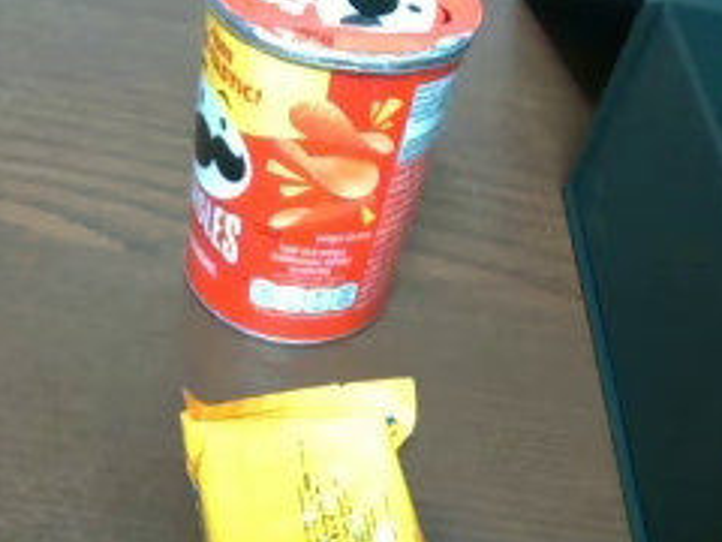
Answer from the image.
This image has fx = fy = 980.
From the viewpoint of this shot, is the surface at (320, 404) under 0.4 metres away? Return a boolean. True
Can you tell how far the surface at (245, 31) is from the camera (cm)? 23.5 centimetres, roughly.
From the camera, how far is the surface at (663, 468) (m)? It's roughly 0.271 metres from the lens.
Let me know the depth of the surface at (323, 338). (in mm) Around 300 millimetres.
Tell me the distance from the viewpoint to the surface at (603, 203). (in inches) 13.7 inches from the camera.
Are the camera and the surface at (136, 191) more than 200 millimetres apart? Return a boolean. True
